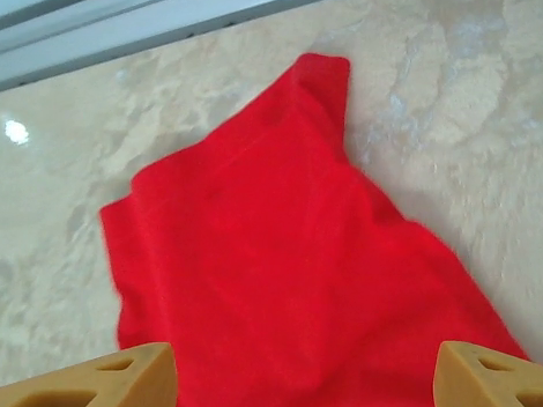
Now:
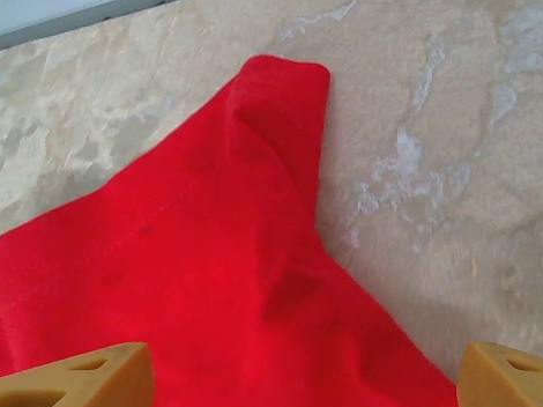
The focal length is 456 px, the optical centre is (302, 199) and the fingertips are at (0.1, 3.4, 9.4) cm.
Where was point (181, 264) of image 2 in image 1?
[258, 181]
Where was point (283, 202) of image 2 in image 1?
[324, 138]
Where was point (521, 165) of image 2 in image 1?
[460, 109]
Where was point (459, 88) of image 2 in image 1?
[425, 68]
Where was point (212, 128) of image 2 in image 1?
[276, 99]
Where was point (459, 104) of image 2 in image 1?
[425, 77]
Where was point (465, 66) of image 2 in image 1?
[428, 55]
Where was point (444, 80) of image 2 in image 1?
[416, 64]
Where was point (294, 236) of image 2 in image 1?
[332, 160]
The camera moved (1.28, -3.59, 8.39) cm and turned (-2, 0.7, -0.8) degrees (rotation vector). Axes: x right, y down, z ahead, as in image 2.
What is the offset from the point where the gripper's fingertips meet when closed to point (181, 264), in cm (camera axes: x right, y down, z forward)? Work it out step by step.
Match in image 1: (258, 181)
Lens distortion: small
Corrected for the turn = (258, 181) rotated by (2, -0.7, 0.8) degrees = (253, 164)
Parallax in y = 164 − 264 = -100 px
Pixels from centre = 164 − 199 = -35 px
Depth = (focal length × move down − pixels from centre × move ahead) / parallax = (456 × (-3.59) − (-35) × 8.39) / (-100) = (-1637.04 − (-293.65)) / (-100) = -1343.39 / (-100) = 13.4 cm
Right of the camera = (x − centre x) × depth / focal length = (181 − 302) × 13.4 / 456 = -3.6 cm
Down from the camera = (y − centre y) × depth / focal length = (264 − 199) × 13.4 / 456 = 1.9 cm
From the fingertips = (right, down, depth) − fingertips = (-3.6, 1.9, 13.4) − (0.1, 3.4, 9.4) = (-3.7, -1.5, 4.0) cm
Would the fingertips close on that exact spot? no
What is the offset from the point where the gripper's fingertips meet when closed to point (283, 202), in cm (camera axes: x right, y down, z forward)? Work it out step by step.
Match in image 1: (324, 138)
Lens distortion: small
Corrected for the turn = (324, 138) rotated by (2, -0.7, 0.8) degrees = (319, 122)
Parallax in y = 122 − 202 = -80 px
Pixels from centre = 122 − 199 = -77 px
Depth = (focal length × move down − pixels from centre × move ahead) / parallax = (456 × (-3.59) − (-77) × 8.39) / (-80) = (-1637.04 − (-646.03)) / (-80) = -991.01 / (-80) = 12.4 cm
Right of the camera = (x − centre x) × depth / focal length = (283 − 302) × 12.4 / 456 = -0.5 cm
Down from the camera = (y − centre y) × depth / focal length = (202 − 199) × 12.4 / 456 = 0.1 cm
From the fingertips = (right, down, depth) − fingertips = (-0.5, 0.1, 12.4) − (0.1, 3.4, 9.4) = (-0.6, -3.3, 3.0) cm
Would the fingertips close on that exact spot? no
